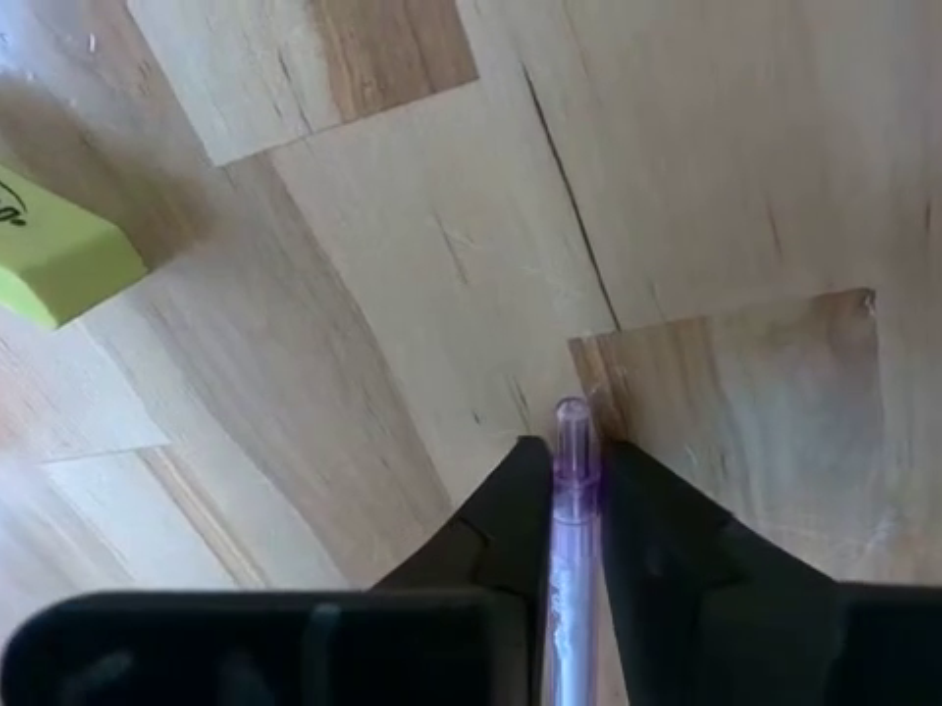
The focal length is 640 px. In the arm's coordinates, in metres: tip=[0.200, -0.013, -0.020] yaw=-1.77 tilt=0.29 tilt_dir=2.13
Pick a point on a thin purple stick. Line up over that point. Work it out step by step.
Thin purple stick: at (574, 514)
Where the gripper would land: (581, 469)
Offset right in the image ≈ 0.000 m
Offset up in the image ≈ -0.005 m
Image right, in the arm's axes = (cos(yaw), sin(yaw)) = (cos(-1.77), sin(-1.77)) = (-0.198, -0.980)
Image up, in the arm's axes = (-sin(yaw), cos(yaw)) = (0.980, -0.198)
Move = offset right × image right + offset up × image up = 0.000 × (-0.198, -0.980) + (-0.005) × (0.980, -0.198) = (-0.005, 0.001) m
Target = tip + move = (0.200, -0.013) + (-0.005, 0.001) = (0.195, -0.012) m
Length of the move = √((-0.005)² + 0.001²) = 0.005 m
Lined up before moving (within 0.02 m)? 0.005 < 0.02, so yes
